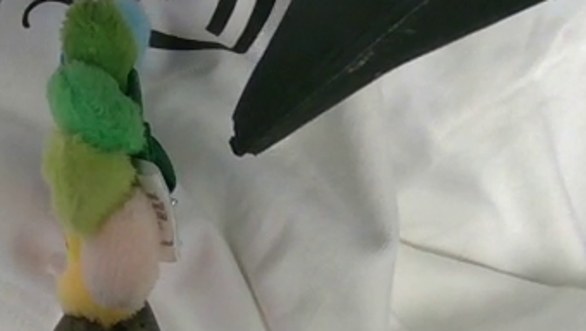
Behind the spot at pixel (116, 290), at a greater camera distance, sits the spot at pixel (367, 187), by fifty-nine millimetres.
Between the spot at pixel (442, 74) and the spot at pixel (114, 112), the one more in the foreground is the spot at pixel (114, 112).
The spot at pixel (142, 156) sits one hundred nineteen millimetres from the camera.
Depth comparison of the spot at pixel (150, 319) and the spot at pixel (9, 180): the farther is the spot at pixel (9, 180).
